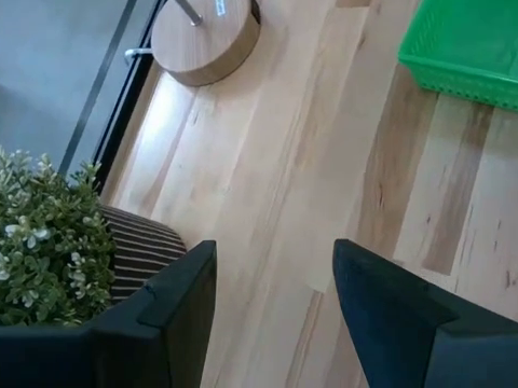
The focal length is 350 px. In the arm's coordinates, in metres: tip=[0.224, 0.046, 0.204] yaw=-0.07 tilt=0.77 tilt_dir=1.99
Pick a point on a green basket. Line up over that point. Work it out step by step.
Green basket: pixel (493, 52)
Going straight down, the gripper lands at: (368, 291)
Gap right in the picture ≈ 0.128 m
Gap up in the picture ≈ 0.201 m
Picture right, in the arm's axes = (cos(yaw), sin(yaw)) = (cos(-0.07), sin(-0.07)) = (0.998, -0.070)
Picture up, in the arm's axes = (-sin(yaw), cos(yaw)) = (0.070, 0.998)
Move = gap right × picture right + gap up × picture up = 0.128 × (0.998, -0.070) + 0.201 × (0.070, 0.998) = (0.142, 0.192) m
Target = tip + move = (0.224, 0.046) + (0.142, 0.192) = (0.366, 0.238) m
Length of the move = √(0.142² + 0.192²) = 0.239 m
Lined up before the move (within 0.02 m)? 0.239 ≥ 0.02, so no
